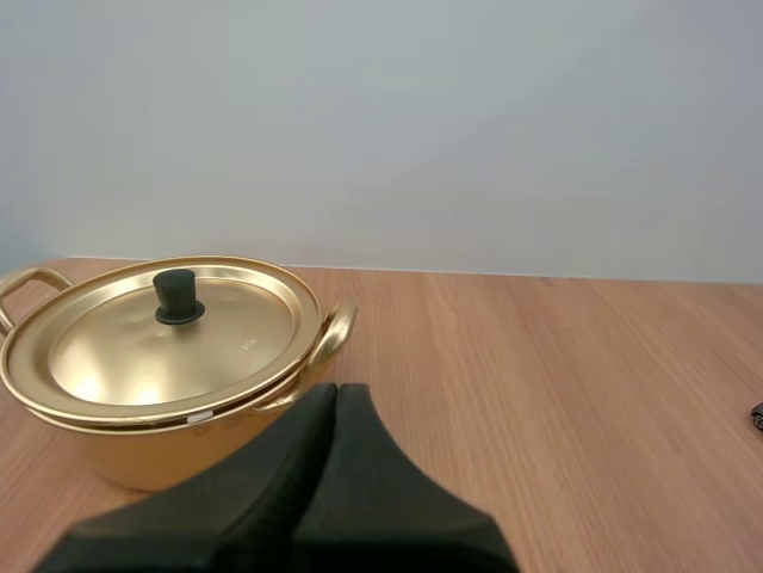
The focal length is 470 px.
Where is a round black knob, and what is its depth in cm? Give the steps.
Pixel: (175, 285)
Edges: (176, 269), (180, 323)
Span in pixels = sqrt((180 - 176)^2 + (323 - 269)^2) = 54 px
Real span: about 3.2 cm
Depth = focal length * real span / span in pixels = 470 * 3.2 / 54 = 27.9 cm
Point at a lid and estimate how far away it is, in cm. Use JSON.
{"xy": [157, 340], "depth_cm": 25.0}
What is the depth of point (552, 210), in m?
0.479
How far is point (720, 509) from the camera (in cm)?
26.7
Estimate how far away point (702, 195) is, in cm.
47.5
